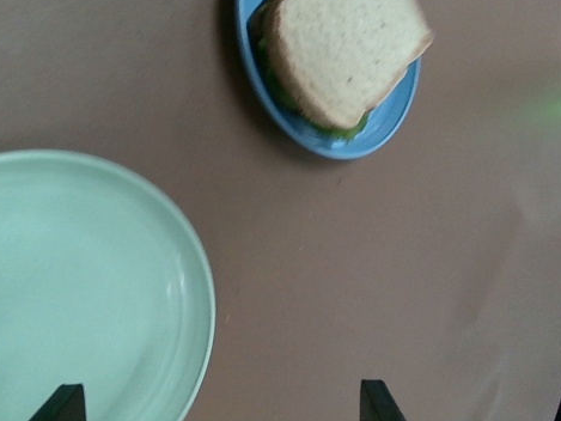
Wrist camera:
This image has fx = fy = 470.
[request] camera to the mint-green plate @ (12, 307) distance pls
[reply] roughly 24.2 cm
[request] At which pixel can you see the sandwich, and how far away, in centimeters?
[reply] (346, 26), 32.1 cm
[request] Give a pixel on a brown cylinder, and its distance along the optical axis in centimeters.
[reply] I don't see any brown cylinder in this image.
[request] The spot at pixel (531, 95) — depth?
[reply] roughly 64.2 cm
